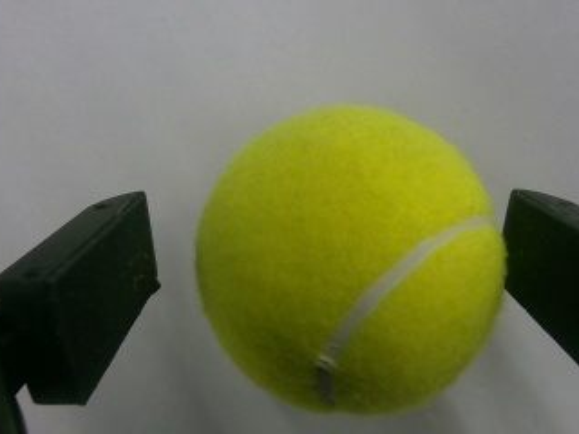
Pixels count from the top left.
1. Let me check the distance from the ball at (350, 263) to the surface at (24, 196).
roughly 11.8 cm
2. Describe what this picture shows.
A fuzzy yellow-green tennis ball with a pale curved seam sits between two dark gripper fingers against a plain light grey surface.
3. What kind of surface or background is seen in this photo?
It is a plain, light grey or whitish surface.
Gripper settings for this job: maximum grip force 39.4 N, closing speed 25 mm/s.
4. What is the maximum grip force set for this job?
The maximum grip force is 39.4 N.
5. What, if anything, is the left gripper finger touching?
Nothing; there's a gap beside it
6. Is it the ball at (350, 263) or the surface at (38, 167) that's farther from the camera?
The surface at (38, 167).
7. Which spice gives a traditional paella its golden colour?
Saffron
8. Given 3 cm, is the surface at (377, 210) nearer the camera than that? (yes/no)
no
